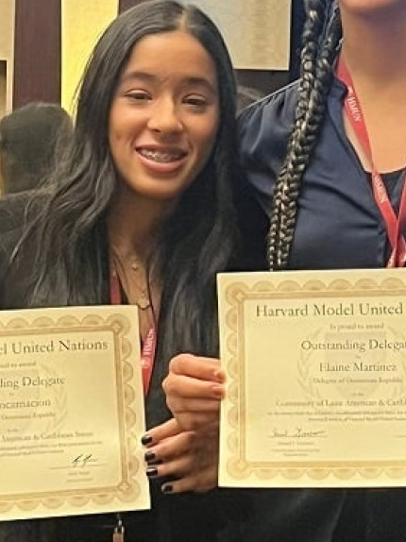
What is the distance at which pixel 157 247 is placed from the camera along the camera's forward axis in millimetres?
1763

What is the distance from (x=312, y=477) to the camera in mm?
1546

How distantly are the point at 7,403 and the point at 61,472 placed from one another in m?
0.11

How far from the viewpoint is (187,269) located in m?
1.71

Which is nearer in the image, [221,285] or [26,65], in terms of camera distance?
[221,285]

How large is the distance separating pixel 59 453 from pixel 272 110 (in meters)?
0.52

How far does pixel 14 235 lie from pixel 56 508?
1.23ft

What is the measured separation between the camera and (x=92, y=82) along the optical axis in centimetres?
175

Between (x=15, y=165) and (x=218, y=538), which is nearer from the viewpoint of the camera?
(x=218, y=538)

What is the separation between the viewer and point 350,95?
1603 mm

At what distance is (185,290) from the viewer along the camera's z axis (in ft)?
5.58

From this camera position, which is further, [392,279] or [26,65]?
[26,65]

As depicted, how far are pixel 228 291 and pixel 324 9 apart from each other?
41cm

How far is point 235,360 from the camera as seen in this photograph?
1579mm

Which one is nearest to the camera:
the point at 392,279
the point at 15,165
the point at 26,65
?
the point at 392,279

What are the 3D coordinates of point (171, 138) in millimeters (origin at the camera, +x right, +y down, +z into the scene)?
(-41, -172, 1682)

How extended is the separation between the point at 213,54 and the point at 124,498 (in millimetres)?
590

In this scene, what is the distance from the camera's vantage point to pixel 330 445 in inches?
61.2

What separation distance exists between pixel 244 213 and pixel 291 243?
158 mm

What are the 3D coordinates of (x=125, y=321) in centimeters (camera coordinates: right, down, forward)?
(-10, 6, 165)

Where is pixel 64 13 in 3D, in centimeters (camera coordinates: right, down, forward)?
(-69, -128, 643)

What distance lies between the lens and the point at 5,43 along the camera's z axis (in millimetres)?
7310

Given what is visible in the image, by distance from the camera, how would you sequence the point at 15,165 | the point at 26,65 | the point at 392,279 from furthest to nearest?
the point at 26,65 > the point at 15,165 > the point at 392,279
